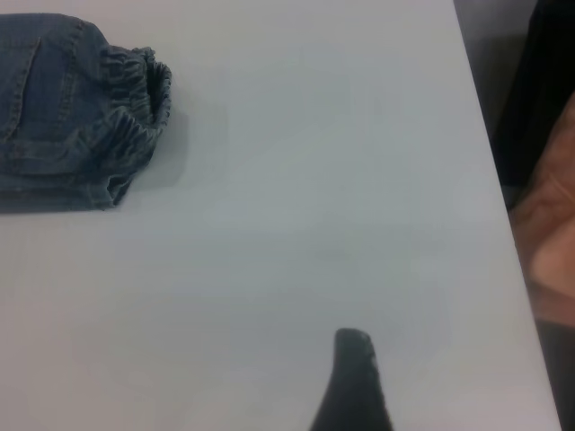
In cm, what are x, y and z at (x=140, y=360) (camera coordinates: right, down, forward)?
(-10.9, 10.8, 42.3)

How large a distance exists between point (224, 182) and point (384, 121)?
0.17 meters

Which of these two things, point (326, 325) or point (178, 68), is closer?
point (326, 325)

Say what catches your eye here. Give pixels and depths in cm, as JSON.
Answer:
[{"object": "pants", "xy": [64, 117], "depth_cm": 51.6}]

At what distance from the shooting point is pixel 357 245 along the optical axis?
475 millimetres

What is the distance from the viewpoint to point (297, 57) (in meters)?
0.61

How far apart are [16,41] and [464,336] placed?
0.50 metres

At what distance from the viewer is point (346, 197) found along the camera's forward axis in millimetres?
502

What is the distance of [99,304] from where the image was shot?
0.45m

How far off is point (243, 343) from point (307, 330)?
0.05 m

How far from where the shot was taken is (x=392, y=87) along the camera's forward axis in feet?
1.90

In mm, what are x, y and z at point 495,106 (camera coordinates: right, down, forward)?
(330, -177, 854)

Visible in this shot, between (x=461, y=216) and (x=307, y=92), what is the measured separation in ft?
0.68

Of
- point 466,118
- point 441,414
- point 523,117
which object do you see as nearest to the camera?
point 441,414

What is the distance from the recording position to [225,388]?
41.1cm

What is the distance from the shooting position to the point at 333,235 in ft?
1.58

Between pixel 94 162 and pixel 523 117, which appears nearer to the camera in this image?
pixel 94 162

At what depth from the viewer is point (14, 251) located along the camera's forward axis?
0.47m
